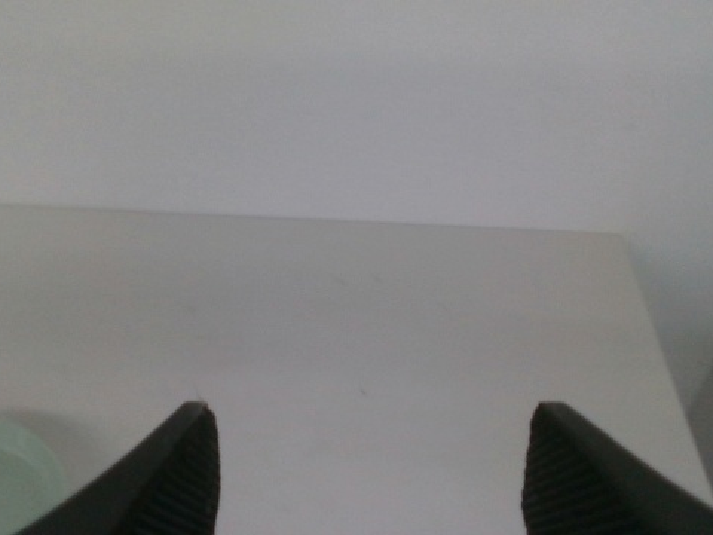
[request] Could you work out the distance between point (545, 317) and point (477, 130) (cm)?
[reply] approximately 17.6 cm
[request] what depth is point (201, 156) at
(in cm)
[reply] approximately 64.5 cm
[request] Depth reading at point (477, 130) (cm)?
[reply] approximately 60.4 cm
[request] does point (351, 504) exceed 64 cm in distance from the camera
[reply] no
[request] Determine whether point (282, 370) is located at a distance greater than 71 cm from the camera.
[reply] no
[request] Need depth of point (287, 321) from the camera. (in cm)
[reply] approximately 55.2 cm
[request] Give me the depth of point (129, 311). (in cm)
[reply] approximately 56.0 cm
